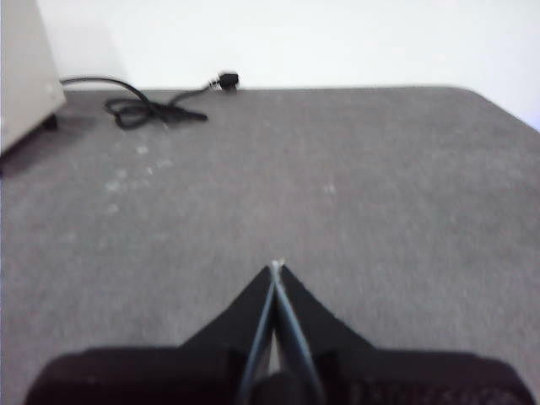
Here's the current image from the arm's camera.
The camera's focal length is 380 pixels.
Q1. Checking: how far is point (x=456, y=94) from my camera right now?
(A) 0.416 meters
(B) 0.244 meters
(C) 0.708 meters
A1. (C)

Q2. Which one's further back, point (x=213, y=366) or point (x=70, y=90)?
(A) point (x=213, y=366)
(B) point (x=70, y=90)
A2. (B)

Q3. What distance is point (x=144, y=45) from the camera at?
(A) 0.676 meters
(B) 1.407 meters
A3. (A)

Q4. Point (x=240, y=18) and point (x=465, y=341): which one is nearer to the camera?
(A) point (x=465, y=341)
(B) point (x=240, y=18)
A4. (A)

